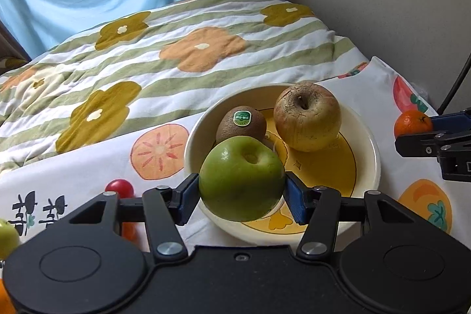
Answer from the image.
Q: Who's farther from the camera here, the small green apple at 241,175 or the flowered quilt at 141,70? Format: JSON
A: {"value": "flowered quilt"}
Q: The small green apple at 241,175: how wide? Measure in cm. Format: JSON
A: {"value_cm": 4.6}
